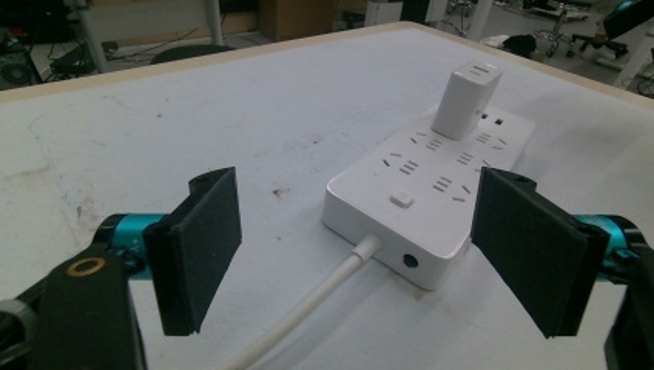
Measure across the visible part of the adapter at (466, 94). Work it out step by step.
True size: about 6.1 cm
Opposite edges: (445, 136), (482, 63)
Apparent size = sqrt((482 - 445)^2 + (136 - 63)^2) = 82 px
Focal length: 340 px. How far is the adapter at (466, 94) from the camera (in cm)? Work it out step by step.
Distance from the camera = focal length * true size / apparent size = 340 * 6.1 / 82 = 25.3 cm
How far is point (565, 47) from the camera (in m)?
2.970
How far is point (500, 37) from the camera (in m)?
2.236
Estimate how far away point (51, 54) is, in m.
1.880
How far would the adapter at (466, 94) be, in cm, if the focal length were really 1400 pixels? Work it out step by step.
Distance from the camera = focal length * true size / apparent size = 1400 * 6.1 / 82 = 104.1 cm
